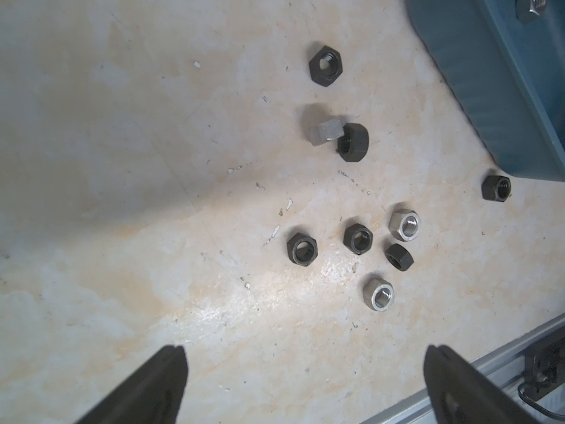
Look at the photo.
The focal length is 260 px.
how far to the dark teal plastic storage box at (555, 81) from the fingertips
Answer in a sentence.
Answer:
I estimate 361 mm.
hmm, the silver nut at (405, 220)... left of my hand or right? Answer in a sentence.
Answer:
Pretty sure it's right.
What side-to-side motion aligns the claw with the black nut at (325, 65)? Answer in a sentence.
Answer:
I'd say 21 mm right.
What's the end-effector-frame vertical offset between the gripper's line and the black nut at (325, 65)? Tell me briefly.
Answer:
Estimate: 87 mm up.
Forward distance along the gripper's axis, fingertips to the black nut at (325, 65)? Tell me briefly.
Answer:
146 mm more.
